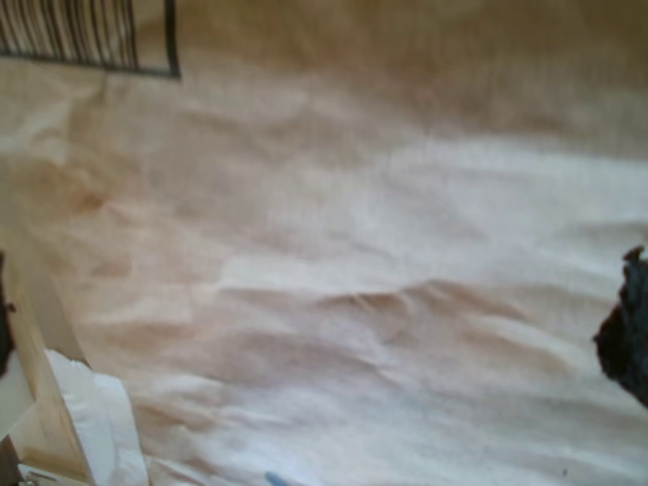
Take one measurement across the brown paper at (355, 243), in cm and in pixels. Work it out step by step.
Actual size ≈ 23.6 cm
Edges: (38, 243), (638, 243)
Apparent size = 638 - 38 = 600 px
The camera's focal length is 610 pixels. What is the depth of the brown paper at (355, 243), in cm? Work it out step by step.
Depth = focal length × actual size / apparent size = 610 × 23.6 / 600 = 24.0 cm
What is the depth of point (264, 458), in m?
0.33
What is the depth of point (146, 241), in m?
0.25
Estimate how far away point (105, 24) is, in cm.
18.4
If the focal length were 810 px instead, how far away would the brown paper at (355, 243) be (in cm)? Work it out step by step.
Depth = focal length × actual size / apparent size = 810 × 23.6 / 600 = 31.9 cm
